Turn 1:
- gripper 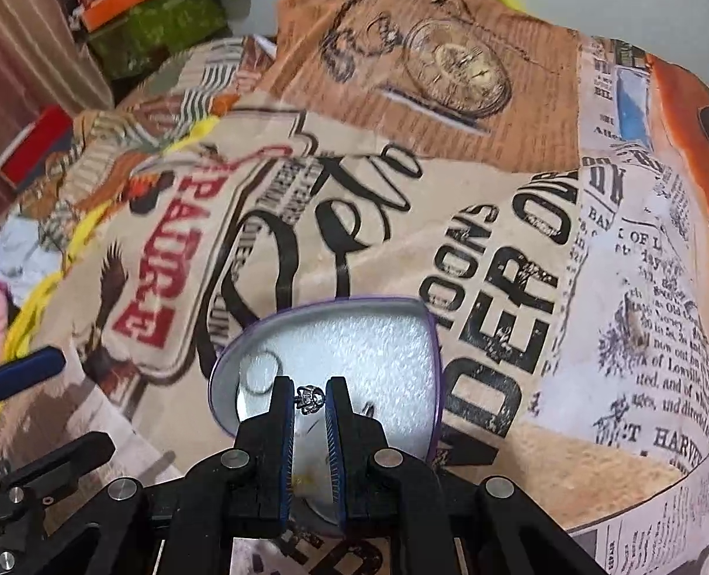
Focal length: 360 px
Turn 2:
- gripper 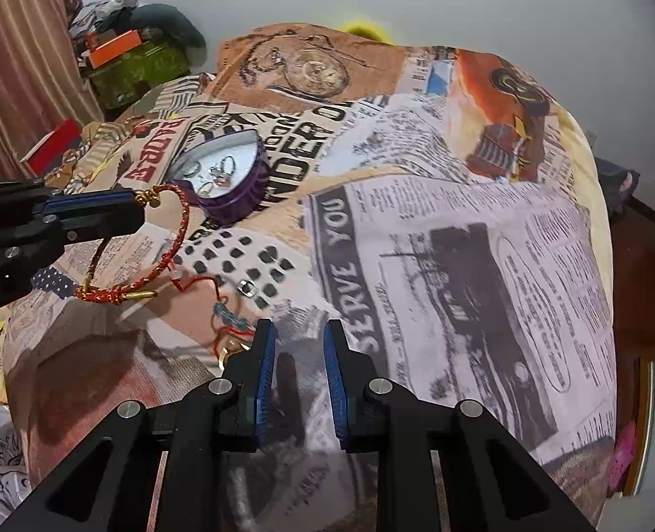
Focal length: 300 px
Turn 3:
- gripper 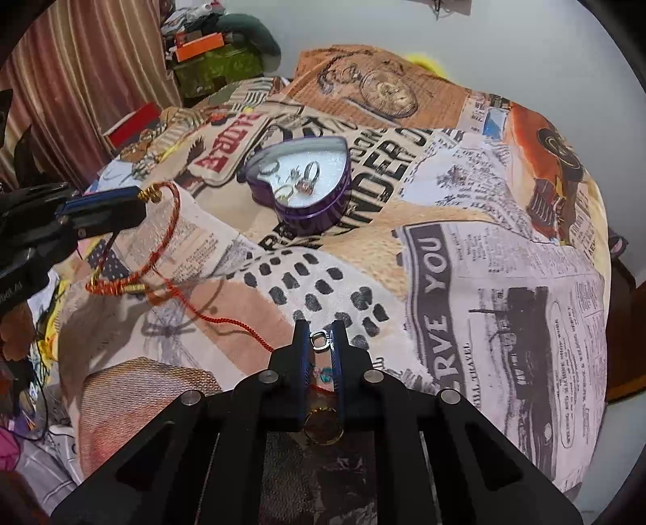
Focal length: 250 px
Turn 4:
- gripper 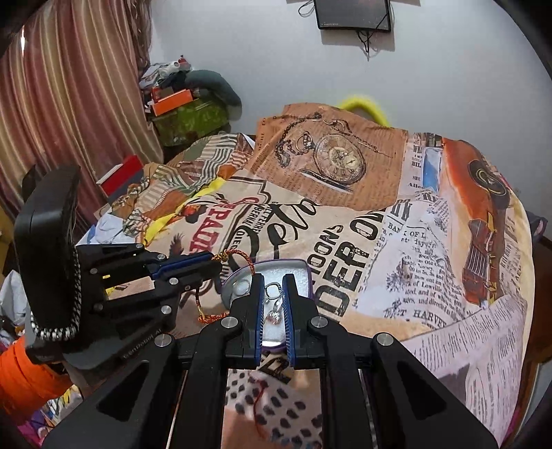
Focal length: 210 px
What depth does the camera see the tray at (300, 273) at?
Estimated at 8.9 inches.

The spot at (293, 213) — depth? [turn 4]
It's roughly 14.0 inches from the lens.

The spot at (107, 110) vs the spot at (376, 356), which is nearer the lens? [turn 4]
The closer one is the spot at (376, 356).

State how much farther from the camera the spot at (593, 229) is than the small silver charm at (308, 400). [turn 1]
1.9 inches, approximately.

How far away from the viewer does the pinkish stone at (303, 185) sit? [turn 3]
The depth is 8.0 inches.

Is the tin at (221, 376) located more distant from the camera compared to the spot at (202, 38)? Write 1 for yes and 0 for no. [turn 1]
0

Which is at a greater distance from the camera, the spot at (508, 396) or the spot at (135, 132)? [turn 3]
The more distant is the spot at (135, 132).

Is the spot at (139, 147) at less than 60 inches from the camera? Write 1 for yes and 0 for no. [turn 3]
1

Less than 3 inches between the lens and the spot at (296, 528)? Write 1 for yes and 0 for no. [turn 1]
0

